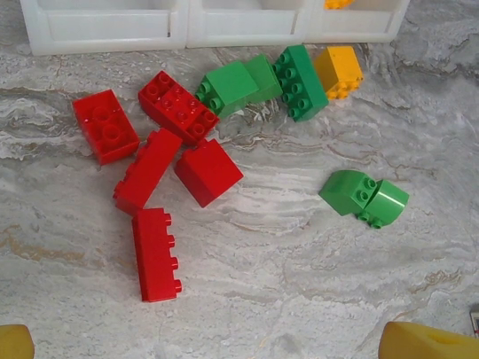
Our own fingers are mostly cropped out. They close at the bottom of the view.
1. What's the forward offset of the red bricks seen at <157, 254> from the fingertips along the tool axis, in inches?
5.3
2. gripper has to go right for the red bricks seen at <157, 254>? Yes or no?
No
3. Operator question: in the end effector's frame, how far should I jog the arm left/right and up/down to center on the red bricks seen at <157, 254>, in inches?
left by 1.2 and down by 2.2
